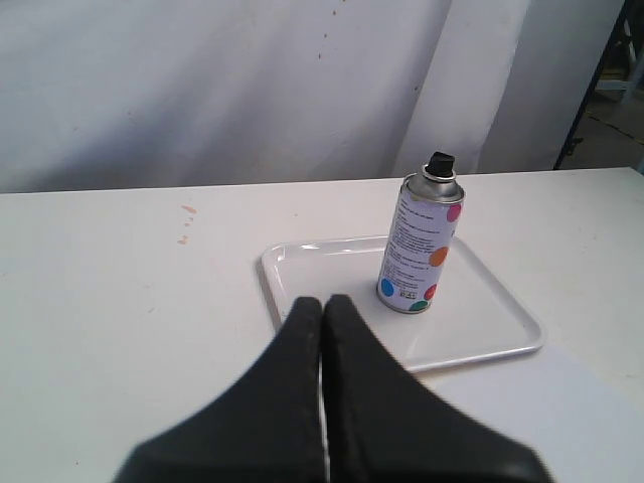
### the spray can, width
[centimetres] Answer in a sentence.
It's about 6.1cm across.

